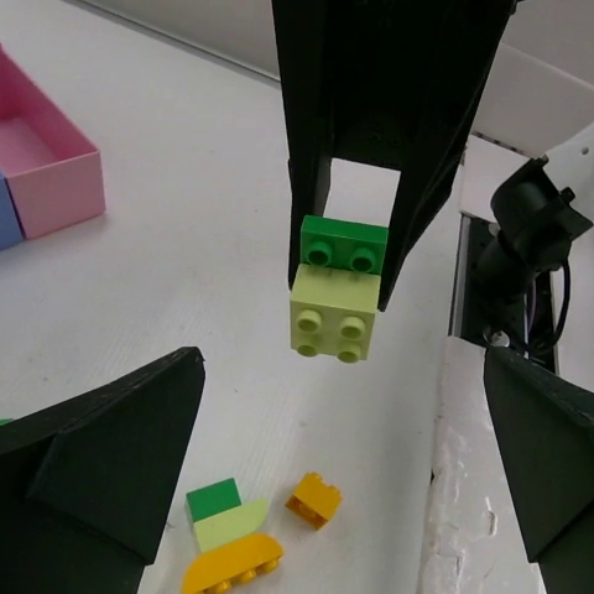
Input: Which side of the pink bin @ (51, 166) do I nudge, right or left, so it ends up farther from the middle of the image?
Output: Right
Input: Which direction of camera yaw, left or right, would bring the pink bin @ (51, 166) closer to the middle of the image?
Output: Left
Input: With image rows numbered from the top starting at zero, is the row number of the yellow-orange lego @ (314, 500) smaller than that of the pale lime green lego @ (332, 302)?
Output: No
Input: If the pale lime green lego @ (332, 302) and the yellow-orange lego @ (314, 500) were slid sideways until both sat on one line of sight from the camera, which would block the view of the other, the yellow-orange lego @ (314, 500) or the pale lime green lego @ (332, 302)?
Output: The pale lime green lego
